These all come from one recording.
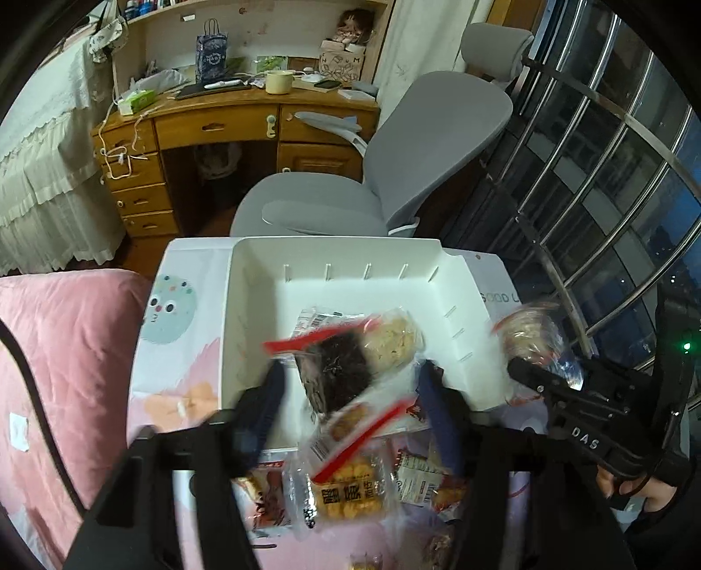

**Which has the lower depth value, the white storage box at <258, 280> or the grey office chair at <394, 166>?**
It looks like the white storage box is nearer.

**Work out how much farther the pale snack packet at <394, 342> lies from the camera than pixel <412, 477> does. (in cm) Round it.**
8 centimetres.

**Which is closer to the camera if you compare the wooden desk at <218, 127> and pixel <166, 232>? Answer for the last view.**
The wooden desk at <218, 127> is nearer.

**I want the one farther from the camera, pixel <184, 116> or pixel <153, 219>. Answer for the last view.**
Pixel <153, 219> is the farther one.

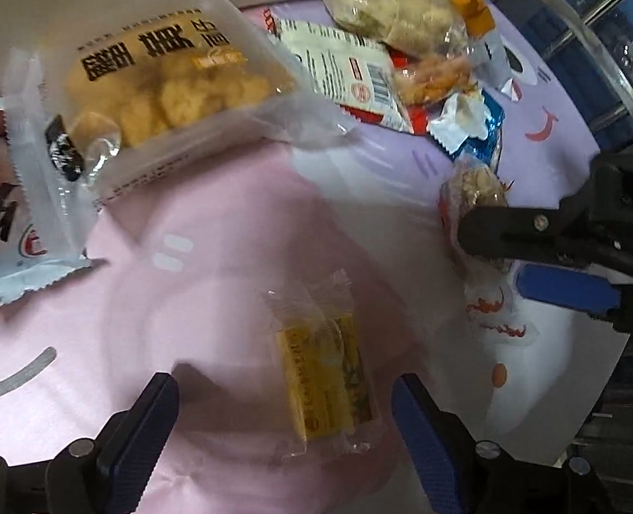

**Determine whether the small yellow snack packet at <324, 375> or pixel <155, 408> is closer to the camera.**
Should be pixel <155, 408>.

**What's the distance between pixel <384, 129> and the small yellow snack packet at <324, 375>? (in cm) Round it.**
About 11 centimetres apart.

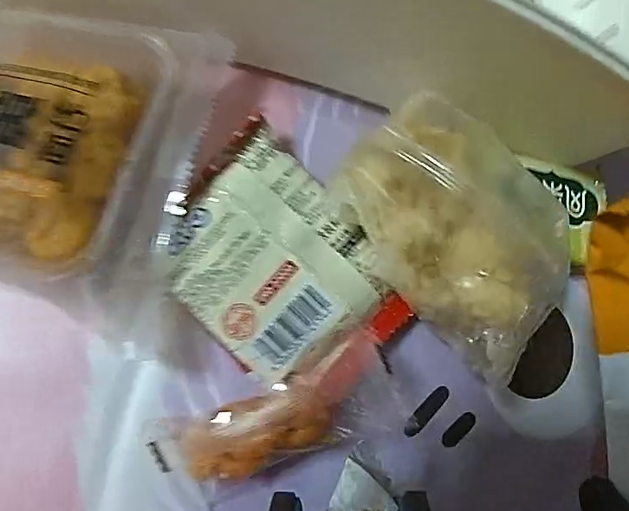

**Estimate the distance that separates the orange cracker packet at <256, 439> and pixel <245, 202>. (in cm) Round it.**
Roughly 7 centimetres.

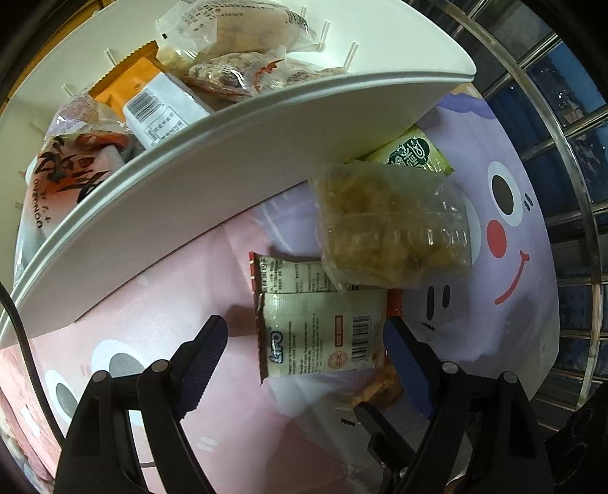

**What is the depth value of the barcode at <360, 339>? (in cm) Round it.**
The barcode at <360, 339> sits about 12 centimetres away.

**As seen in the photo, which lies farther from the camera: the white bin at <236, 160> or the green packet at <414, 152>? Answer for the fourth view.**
The green packet, it's more distant.

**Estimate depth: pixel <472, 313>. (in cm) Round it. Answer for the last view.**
Estimated at 14 centimetres.

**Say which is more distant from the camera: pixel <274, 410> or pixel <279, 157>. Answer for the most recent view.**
Pixel <274, 410> is the more distant one.

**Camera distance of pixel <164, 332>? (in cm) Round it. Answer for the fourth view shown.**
Looks like 12 centimetres.

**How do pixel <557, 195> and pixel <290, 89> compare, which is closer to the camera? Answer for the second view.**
That would be pixel <290, 89>.

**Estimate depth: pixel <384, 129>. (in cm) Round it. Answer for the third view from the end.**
Estimated at 15 centimetres.

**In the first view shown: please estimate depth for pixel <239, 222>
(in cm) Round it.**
71 centimetres, roughly.

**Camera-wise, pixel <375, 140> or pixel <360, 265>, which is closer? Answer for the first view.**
Pixel <360, 265> sits closer.

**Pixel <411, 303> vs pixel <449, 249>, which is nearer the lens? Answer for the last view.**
That would be pixel <449, 249>.

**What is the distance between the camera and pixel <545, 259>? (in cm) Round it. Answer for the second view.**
Its depth is about 9 centimetres.

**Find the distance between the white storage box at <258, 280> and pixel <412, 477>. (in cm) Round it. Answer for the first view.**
The distance is about 33 centimetres.

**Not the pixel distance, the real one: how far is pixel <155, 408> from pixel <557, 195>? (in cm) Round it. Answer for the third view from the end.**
Estimated: 25 centimetres.

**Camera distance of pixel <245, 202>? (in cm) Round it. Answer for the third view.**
About 17 centimetres from the camera.

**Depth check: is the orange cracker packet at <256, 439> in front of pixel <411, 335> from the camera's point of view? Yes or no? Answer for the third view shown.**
yes

